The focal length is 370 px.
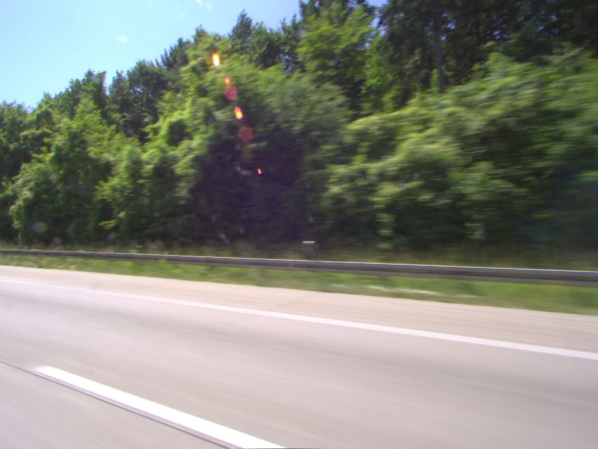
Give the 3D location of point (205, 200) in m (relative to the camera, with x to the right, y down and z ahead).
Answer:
(-4.52, -1.10, 17.35)

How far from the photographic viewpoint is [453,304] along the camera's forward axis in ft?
27.5

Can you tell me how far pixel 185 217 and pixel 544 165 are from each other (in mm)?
14006

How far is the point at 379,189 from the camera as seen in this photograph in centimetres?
1365

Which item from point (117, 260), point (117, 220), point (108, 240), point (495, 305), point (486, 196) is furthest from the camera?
point (108, 240)

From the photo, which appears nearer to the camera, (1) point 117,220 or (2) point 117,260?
(2) point 117,260

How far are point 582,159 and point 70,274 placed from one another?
17905 mm

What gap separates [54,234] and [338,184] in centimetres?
2042

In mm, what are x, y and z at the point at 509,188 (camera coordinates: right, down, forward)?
(6403, -1042, 11610)

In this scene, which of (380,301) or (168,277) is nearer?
(380,301)

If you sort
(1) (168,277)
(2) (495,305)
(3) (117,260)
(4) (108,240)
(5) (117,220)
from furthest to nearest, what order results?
(4) (108,240) → (5) (117,220) → (3) (117,260) → (1) (168,277) → (2) (495,305)

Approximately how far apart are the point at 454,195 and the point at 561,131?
326 centimetres

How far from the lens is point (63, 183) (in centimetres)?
2382

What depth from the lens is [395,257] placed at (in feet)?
42.7

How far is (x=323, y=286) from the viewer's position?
9.88 metres

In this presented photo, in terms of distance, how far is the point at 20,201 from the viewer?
24.5m

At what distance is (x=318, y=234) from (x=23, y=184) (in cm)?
2279

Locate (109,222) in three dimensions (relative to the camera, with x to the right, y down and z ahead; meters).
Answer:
(-10.77, -0.13, 20.29)

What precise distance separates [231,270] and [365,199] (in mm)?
5561

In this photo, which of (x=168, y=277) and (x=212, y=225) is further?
(x=212, y=225)

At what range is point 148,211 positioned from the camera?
59.0 ft

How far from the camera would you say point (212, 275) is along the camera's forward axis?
12253mm

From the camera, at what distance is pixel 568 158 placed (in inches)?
427
